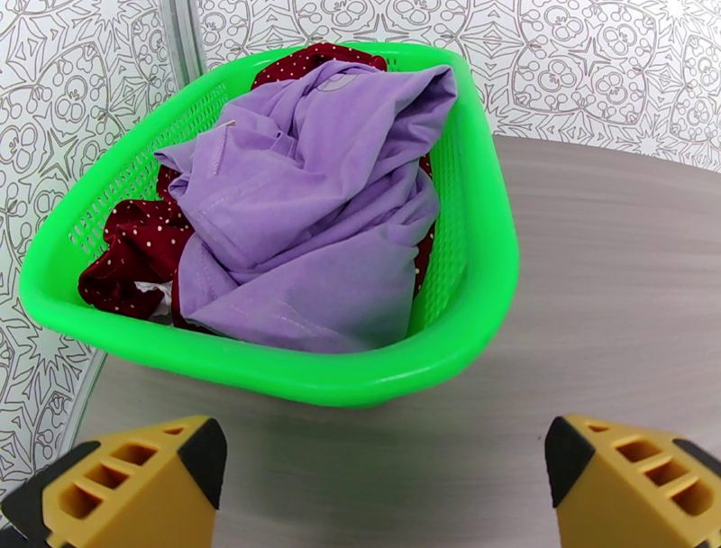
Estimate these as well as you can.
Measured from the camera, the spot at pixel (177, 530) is 61 millimeters away.
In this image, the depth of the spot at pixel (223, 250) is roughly 186 millimeters.
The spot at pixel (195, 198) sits 191 millimeters from the camera.
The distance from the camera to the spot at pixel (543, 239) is 284 millimeters.
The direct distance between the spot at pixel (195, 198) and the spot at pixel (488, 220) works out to 153 millimeters.
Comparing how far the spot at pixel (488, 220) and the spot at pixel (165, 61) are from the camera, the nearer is the spot at pixel (488, 220).
